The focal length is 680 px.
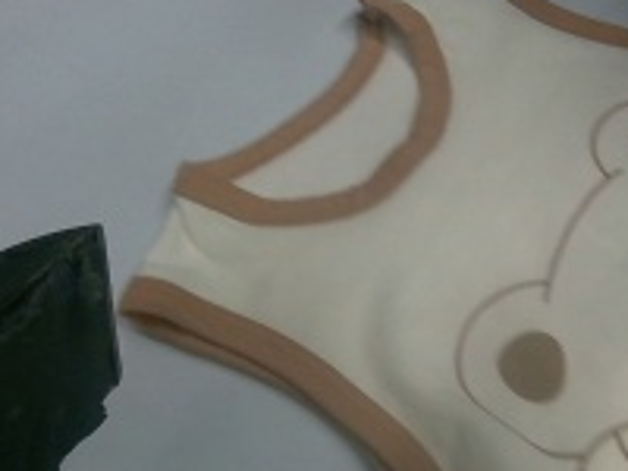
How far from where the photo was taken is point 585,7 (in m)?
0.292

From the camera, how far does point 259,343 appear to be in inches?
8.39

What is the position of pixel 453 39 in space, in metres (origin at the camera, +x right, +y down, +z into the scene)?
(0.059, -0.083, 0.284)

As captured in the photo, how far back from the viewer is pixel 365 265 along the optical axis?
226 mm

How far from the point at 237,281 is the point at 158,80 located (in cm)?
10.0

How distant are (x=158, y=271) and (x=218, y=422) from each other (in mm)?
55

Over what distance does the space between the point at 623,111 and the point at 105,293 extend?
23.1cm

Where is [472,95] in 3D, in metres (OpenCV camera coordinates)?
(0.063, -0.056, 0.266)

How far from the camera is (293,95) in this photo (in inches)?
10.64

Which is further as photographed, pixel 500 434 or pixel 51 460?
pixel 500 434

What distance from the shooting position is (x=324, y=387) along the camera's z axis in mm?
203

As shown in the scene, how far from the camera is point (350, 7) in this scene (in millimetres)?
298

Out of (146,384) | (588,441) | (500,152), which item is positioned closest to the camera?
(588,441)

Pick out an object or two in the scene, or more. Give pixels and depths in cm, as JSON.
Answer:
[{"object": "bodysuit", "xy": [601, 277], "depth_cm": 21.7}]

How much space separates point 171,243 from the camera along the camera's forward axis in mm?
235

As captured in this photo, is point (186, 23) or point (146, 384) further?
point (186, 23)

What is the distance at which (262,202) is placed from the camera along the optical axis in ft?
0.795

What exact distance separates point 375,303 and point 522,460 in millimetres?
65
